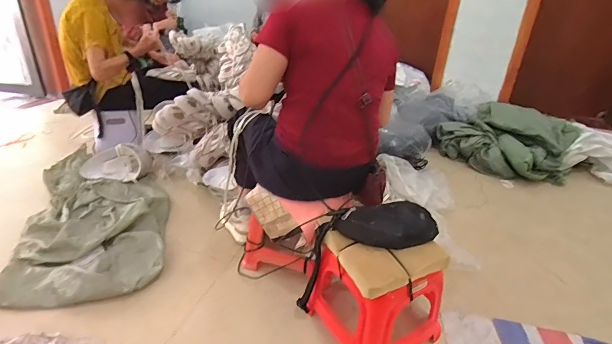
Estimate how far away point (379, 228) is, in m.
0.900
